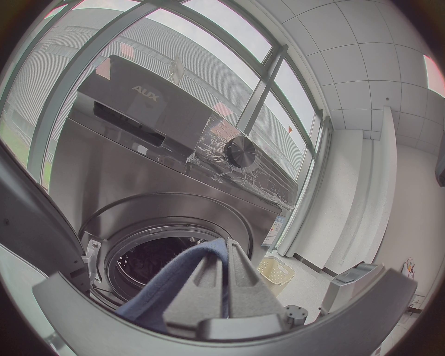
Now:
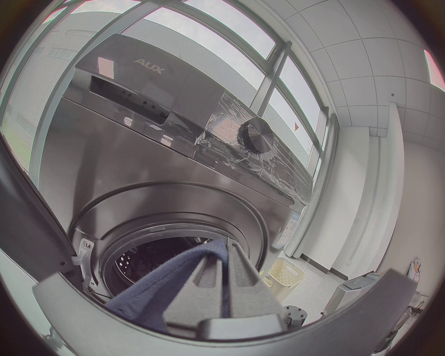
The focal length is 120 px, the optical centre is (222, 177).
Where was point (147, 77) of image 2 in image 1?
[145, 105]
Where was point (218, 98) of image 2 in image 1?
[206, 121]
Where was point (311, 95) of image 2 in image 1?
[305, 98]
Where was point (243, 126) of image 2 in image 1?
[227, 145]
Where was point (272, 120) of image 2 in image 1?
[268, 122]
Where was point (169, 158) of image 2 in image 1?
[164, 174]
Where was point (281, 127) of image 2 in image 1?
[274, 130]
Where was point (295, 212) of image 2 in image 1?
[279, 215]
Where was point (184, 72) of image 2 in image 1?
[176, 98]
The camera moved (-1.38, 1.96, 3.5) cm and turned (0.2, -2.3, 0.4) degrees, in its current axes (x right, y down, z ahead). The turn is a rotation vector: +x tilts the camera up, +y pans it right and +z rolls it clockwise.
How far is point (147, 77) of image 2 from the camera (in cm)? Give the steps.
In image 1: (145, 105)
Lens distortion: too large to triangulate
Depth ≈ 10.1 cm
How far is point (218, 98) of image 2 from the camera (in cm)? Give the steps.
In image 1: (206, 121)
Lens distortion: too large to triangulate
Depth ≈ 14.9 cm
